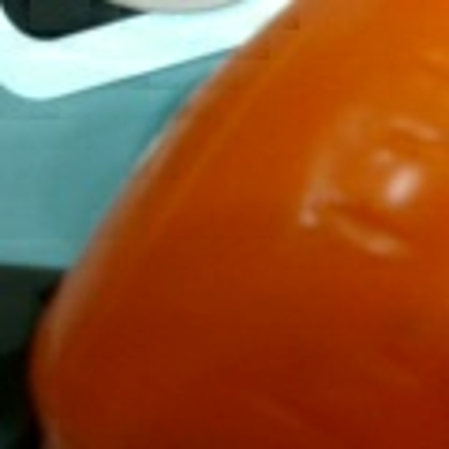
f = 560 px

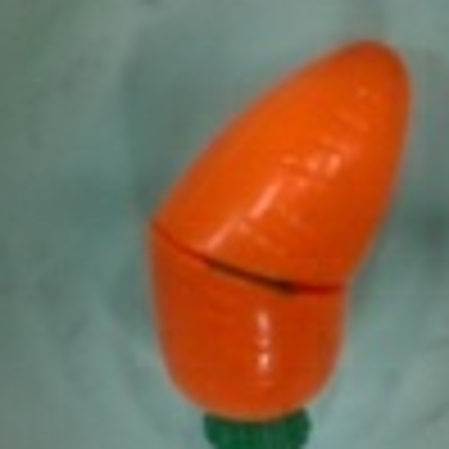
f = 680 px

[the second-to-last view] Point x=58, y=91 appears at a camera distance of 21.9 cm.
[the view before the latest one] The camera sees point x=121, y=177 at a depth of 27.5 cm.
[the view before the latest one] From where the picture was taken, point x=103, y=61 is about 21.5 cm away.
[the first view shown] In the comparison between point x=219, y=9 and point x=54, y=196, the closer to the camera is point x=219, y=9.
